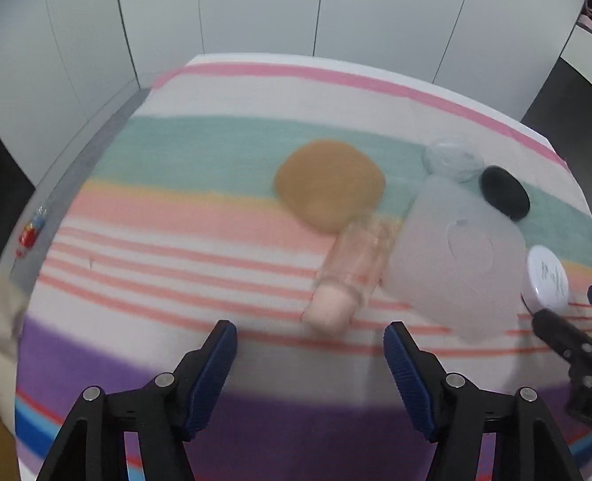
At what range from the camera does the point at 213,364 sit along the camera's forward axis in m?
0.084

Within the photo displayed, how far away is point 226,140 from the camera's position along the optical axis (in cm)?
18.9

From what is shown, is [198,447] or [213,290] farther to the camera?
[213,290]

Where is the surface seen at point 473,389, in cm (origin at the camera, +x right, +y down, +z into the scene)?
(5.4, 4.5, 6.1)

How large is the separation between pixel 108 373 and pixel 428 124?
0.310 metres

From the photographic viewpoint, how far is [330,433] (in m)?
0.101

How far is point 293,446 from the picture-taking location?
3.81 inches

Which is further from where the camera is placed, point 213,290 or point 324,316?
point 213,290

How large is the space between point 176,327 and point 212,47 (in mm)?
1191

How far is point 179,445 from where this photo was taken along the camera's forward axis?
0.158 feet

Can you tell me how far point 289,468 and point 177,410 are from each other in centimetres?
7.0

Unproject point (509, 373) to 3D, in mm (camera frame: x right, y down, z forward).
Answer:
(129, 79, 111)

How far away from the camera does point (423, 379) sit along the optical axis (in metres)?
0.070

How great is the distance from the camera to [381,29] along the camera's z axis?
71.2 cm

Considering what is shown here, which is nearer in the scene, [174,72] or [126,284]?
[126,284]

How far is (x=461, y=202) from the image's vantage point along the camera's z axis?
14.0 cm

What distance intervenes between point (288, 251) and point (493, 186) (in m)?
0.172
